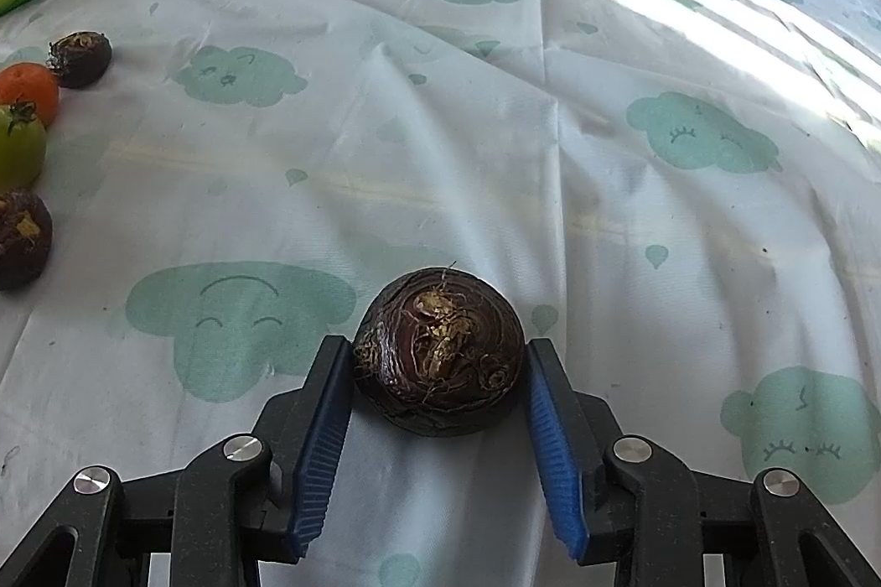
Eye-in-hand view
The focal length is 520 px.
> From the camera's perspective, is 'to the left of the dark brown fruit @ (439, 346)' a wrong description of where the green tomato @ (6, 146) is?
No.
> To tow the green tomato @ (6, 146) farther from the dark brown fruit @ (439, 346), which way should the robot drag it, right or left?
Left.
